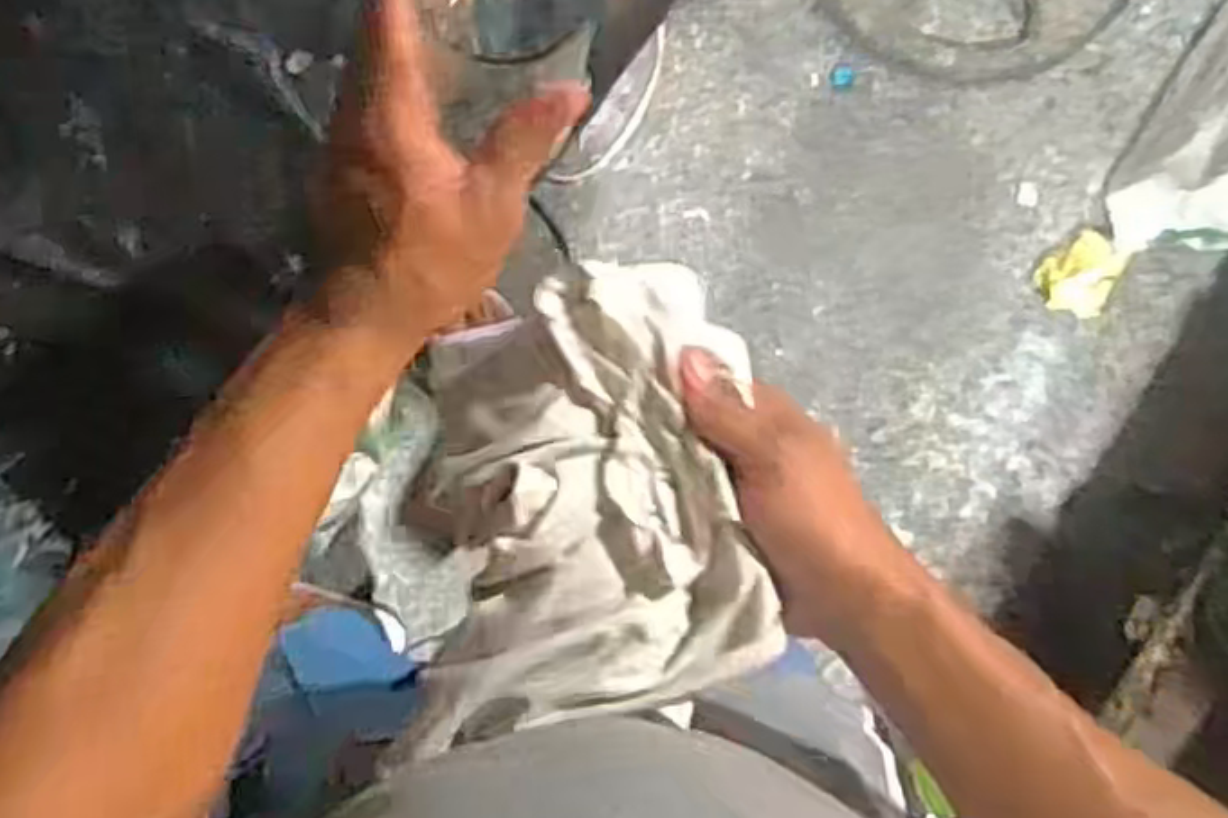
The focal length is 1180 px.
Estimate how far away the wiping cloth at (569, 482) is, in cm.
52.2
